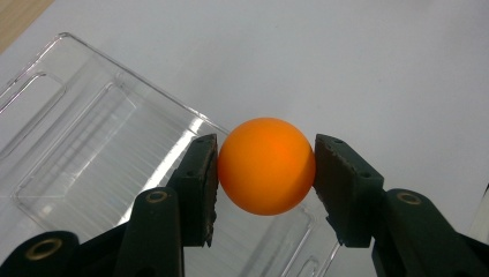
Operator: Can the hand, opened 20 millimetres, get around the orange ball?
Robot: no
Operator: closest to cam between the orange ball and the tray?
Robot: the orange ball
